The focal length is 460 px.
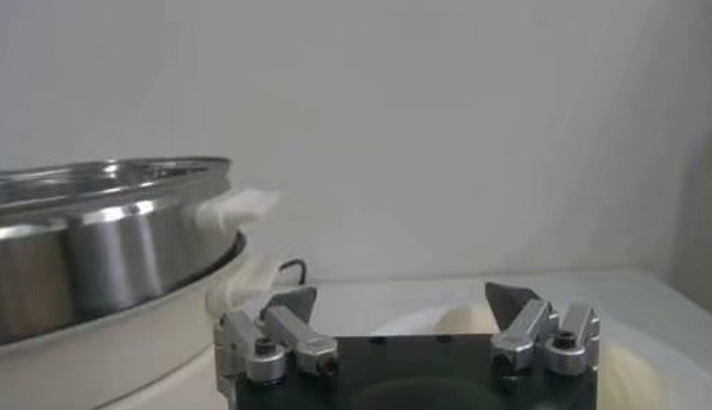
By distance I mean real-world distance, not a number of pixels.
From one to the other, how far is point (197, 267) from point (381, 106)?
0.389 meters

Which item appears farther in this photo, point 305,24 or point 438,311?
point 305,24

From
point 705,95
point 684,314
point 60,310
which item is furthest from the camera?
point 705,95

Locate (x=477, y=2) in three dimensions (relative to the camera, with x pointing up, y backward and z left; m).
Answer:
(0.277, -0.610, -0.166)

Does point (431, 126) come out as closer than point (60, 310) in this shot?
No

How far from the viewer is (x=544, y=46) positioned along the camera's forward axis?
61.5 centimetres

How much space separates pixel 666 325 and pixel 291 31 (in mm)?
593

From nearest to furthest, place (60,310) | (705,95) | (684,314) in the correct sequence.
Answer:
(60,310)
(684,314)
(705,95)

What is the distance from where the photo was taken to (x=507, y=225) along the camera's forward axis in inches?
26.25

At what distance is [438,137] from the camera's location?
65.0 cm

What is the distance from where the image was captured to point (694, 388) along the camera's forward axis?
0.360 metres

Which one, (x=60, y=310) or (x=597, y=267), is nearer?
(x=60, y=310)

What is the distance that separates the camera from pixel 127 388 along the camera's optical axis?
0.305m

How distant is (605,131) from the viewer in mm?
629

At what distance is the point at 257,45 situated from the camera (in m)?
0.643

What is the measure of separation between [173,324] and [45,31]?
0.555m

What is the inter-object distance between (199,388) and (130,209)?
0.470ft

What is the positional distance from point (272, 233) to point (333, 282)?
118 millimetres

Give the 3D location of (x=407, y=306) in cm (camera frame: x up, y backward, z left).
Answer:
(-13.2, -60.2, -6.9)

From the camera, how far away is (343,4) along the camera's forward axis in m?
0.623

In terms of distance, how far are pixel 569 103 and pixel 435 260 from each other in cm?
29.7

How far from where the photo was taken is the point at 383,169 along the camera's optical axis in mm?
666

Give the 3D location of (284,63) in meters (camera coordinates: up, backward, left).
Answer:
(0.197, -0.645, 0.098)
